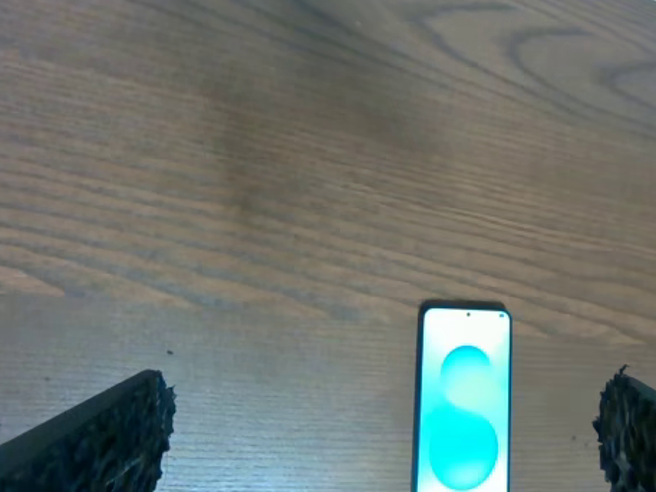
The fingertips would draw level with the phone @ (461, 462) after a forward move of 6.2 inches.
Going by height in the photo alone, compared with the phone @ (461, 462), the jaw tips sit higher.
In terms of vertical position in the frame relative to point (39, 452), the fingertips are further up.
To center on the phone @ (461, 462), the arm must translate right.
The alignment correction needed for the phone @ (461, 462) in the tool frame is 2.1 inches to the right and 8.8 inches down.
